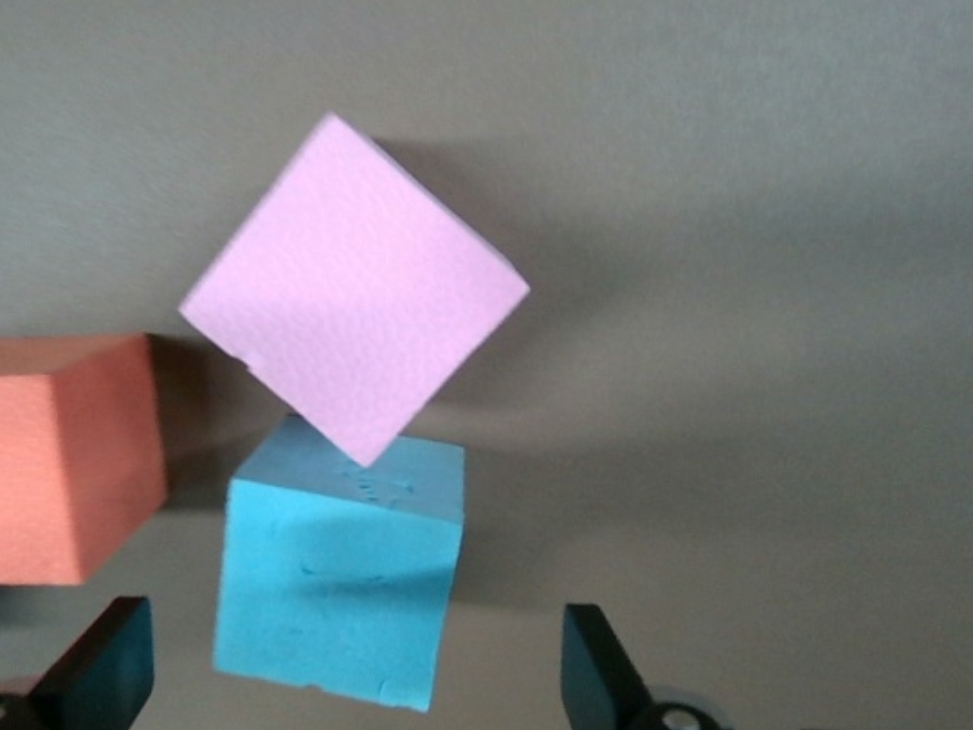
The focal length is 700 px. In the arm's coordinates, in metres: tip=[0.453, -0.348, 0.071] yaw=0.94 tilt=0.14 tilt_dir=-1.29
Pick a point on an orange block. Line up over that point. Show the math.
Orange block: pixel (6, 458)
Going straight down, the gripper lands at: (370, 594)
Offset right in the picture ≈ -0.094 m
Offset up in the picture ≈ 0.038 m
Picture right, in the arm's axes = (cos(yaw), sin(yaw)) = (cos(0.94), sin(0.94)) = (0.590, 0.808)
Picture up, in the arm's axes = (-sin(yaw), cos(yaw)) = (-0.808, 0.590)
Move = offset right × picture right + offset up × picture up = -0.094 × (0.590, 0.808) + 0.038 × (-0.808, 0.590) = (-0.086, -0.054) m
New position = tip + move = (0.453, -0.348) + (-0.086, -0.054) = (0.367, -0.402) m
Distance to move = √((-0.086)² + (-0.054)²) = 0.102 m
Lined up to begin with (within 0.02 m)? 0.102 ≥ 0.02, so no
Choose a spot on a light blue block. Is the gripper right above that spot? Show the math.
Light blue block: pixel (343, 552)
Going straight down, the gripper lands at: (370, 594)
Offset right in the picture ≈ -0.007 m
Offset up in the picture ≈ 0.012 m
Picture right, in the arm's axes = (cos(yaw), sin(yaw)) = (cos(0.94), sin(0.94)) = (0.590, 0.808)
Picture up, in the arm's axes = (-sin(yaw), cos(yaw)) = (-0.808, 0.590)
Move = offset right × picture right + offset up × picture up = -0.007 × (0.590, 0.808) + 0.012 × (-0.808, 0.590) = (-0.014, 0.001) m
New position = tip + move = (0.453, -0.348) + (-0.014, 0.001) = (0.439, -0.347) m
Distance to move = √((-0.014)² + 0.001²) = 0.014 m
Lined up (within 0.02 m)? 0.014 < 0.02, so yes
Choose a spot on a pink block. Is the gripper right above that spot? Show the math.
Pink block: pixel (354, 291)
Going straight down, the gripper lands at: (370, 594)
Offset right in the picture ≈ 0.000 m
Offset up in the picture ≈ 0.080 m
Picture right, in the arm's axes = (cos(yaw), sin(yaw)) = (cos(0.94), sin(0.94)) = (0.590, 0.808)
Picture up, in the arm's axes = (-sin(yaw), cos(yaw)) = (-0.808, 0.590)
Move = offset right × picture right + offset up × picture up = 0.000 × (0.590, 0.808) + 0.080 × (-0.808, 0.590) = (-0.065, 0.047) m
New position = tip + move = (0.453, -0.348) + (-0.065, 0.047) = (0.388, -0.301) m
Distance to move = √((-0.065)² + 0.047²) = 0.080 m
Lined up (within 0.02 m)? 0.080 ≥ 0.02, so no
